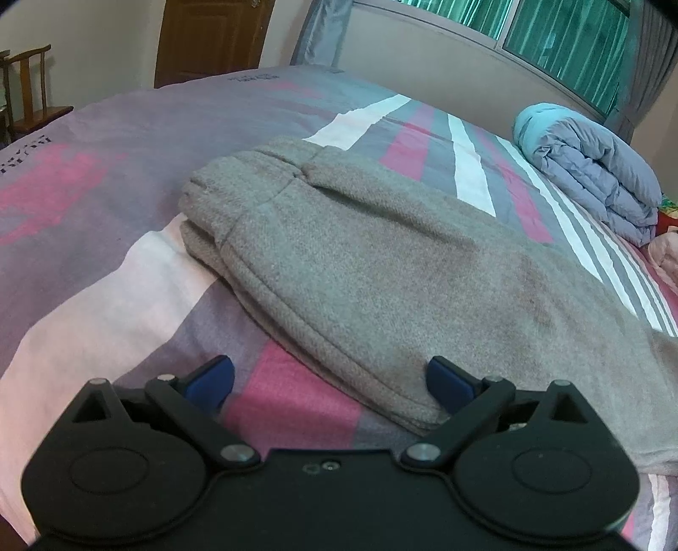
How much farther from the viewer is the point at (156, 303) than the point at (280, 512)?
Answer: 94 mm.
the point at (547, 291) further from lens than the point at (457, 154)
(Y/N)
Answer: N.
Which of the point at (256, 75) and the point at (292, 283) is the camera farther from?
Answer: The point at (256, 75).
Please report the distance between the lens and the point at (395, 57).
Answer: 1256 mm.
